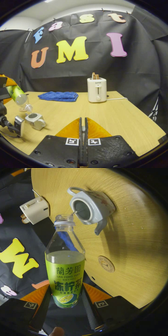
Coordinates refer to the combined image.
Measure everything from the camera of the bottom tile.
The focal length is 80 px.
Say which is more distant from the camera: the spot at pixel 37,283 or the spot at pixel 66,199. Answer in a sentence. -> Comparing the spot at pixel 37,283 with the spot at pixel 66,199, the object at greater depth is the spot at pixel 37,283.
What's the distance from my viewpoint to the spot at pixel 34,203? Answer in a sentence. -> From the viewpoint of this photo, the spot at pixel 34,203 is 23.3 cm away.
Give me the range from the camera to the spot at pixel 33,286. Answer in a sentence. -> Seen from the camera, the spot at pixel 33,286 lies at a depth of 54.6 cm.
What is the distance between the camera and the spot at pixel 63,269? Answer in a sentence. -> The spot at pixel 63,269 lies at roughly 8.6 cm from the camera.
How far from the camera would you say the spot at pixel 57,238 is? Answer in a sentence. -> The distance between the camera and the spot at pixel 57,238 comes out to 9.0 cm.
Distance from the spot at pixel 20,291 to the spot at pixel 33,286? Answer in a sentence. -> The real-world distance between the spot at pixel 33,286 and the spot at pixel 20,291 is approximately 19.5 cm.
